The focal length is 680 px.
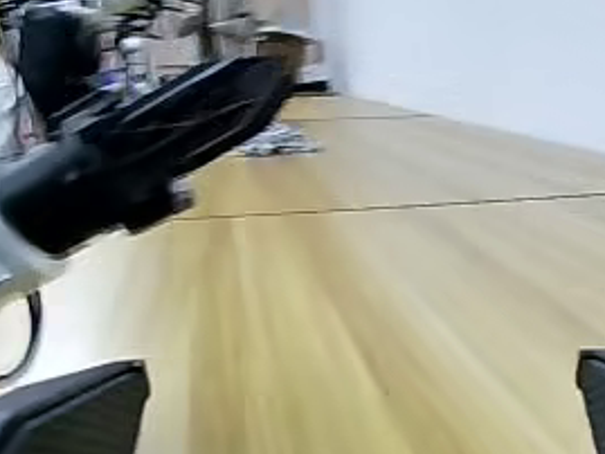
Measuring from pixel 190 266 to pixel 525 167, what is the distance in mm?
567

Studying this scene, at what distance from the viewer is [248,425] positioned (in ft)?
1.295

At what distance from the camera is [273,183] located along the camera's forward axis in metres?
1.020

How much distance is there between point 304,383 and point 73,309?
0.250m

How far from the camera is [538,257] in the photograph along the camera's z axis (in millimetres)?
628

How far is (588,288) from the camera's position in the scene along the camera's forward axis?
0.540 metres

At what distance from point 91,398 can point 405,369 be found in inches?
14.76

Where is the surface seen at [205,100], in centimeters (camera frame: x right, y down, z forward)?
(-4.3, -5.7, 32.6)

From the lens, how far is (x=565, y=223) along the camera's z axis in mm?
731

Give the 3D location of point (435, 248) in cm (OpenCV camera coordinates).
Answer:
(13.6, 2.2, 68.7)

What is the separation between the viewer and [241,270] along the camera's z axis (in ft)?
2.165

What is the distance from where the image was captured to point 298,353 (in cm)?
47.8

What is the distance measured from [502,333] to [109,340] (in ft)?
0.958

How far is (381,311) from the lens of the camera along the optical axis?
0.540 metres

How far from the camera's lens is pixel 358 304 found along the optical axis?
21.83 inches

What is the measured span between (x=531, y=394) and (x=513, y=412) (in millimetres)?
24

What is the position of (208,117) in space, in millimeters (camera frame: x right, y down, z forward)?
(-42, -49, 328)
